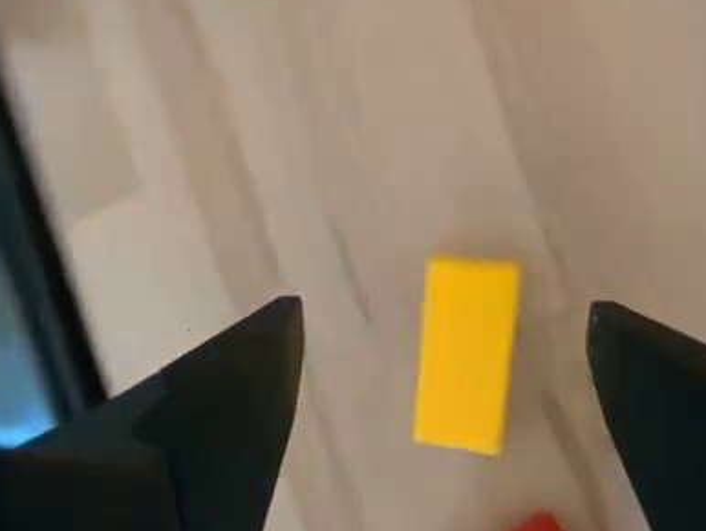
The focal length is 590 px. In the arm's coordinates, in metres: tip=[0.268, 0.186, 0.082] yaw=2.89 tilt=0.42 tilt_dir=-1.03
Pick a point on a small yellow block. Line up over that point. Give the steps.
Small yellow block: at (469, 348)
Spot straight below the gripper: (505, 256)
Offset right in the image ≈ -0.010 m
Offset up in the image ≈ -0.029 m
Image right, in the arm's axes = (cos(yaw), sin(yaw)) = (cos(2.89), sin(2.89)) = (-0.969, 0.249)
Image up, in the arm's axes = (-sin(yaw), cos(yaw)) = (-0.249, -0.969)
Move = offset right · image right + offset up · image up = -0.010 · (-0.969, 0.249) + (-0.029) · (-0.249, -0.969) = (0.017, 0.026) m
New position = tip + move = (0.268, 0.186) + (0.017, 0.026) = (0.285, 0.212) m
Distance to move = √(0.017² + 0.026²) = 0.031 m
Lined up before moving (within 0.02 m)? 0.031 ≥ 0.02, so no
